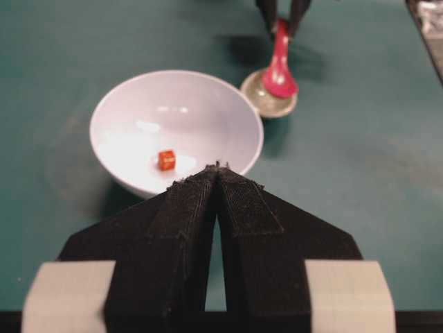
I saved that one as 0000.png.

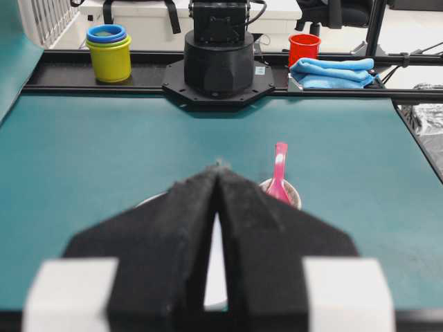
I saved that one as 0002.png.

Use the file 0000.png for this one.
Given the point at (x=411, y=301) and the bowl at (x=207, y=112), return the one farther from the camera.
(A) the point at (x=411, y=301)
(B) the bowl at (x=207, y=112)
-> (B)
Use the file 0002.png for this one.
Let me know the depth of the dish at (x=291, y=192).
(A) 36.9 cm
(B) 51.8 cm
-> (B)
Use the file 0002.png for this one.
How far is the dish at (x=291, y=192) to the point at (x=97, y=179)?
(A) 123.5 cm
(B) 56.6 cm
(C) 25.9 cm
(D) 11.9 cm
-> (C)
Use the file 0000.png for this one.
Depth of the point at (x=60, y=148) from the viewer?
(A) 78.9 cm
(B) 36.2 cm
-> (B)
